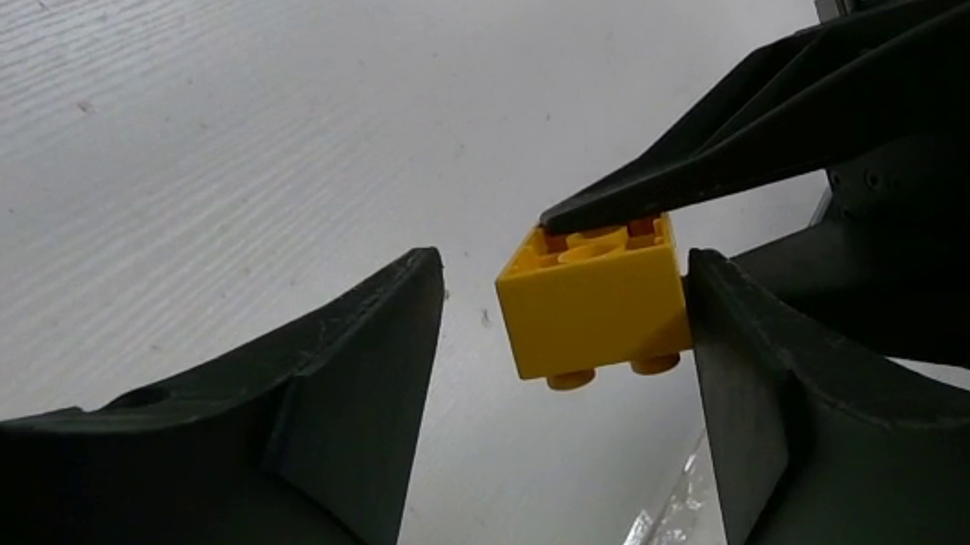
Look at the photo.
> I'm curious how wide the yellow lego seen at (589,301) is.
3.1 cm.
